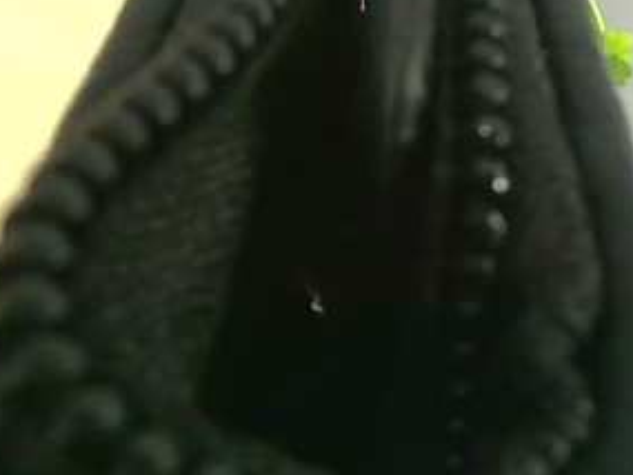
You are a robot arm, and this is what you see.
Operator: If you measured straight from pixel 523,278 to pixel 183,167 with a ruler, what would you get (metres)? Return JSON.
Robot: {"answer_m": 0.028}
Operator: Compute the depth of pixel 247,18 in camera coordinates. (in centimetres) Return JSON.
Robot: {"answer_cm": 7.5}
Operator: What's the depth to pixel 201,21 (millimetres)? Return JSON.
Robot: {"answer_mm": 74}
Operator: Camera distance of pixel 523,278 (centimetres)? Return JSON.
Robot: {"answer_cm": 6.3}
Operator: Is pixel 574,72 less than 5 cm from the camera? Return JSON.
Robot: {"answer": false}
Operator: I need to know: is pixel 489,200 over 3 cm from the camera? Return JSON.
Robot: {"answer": true}
